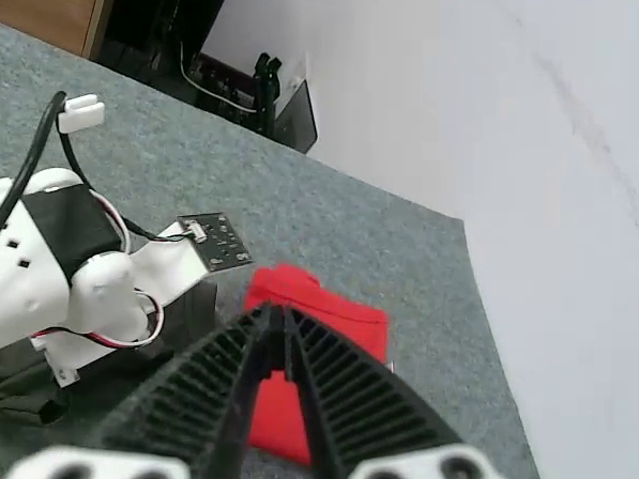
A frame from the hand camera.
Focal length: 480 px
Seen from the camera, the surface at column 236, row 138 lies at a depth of 60.2 centimetres.
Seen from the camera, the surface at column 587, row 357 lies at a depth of 54.9 centimetres.
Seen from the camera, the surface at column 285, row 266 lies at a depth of 48.7 centimetres.
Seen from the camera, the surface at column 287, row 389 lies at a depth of 40.6 centimetres.
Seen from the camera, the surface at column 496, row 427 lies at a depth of 55.9 centimetres.
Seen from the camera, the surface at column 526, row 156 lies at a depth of 70.0 centimetres.
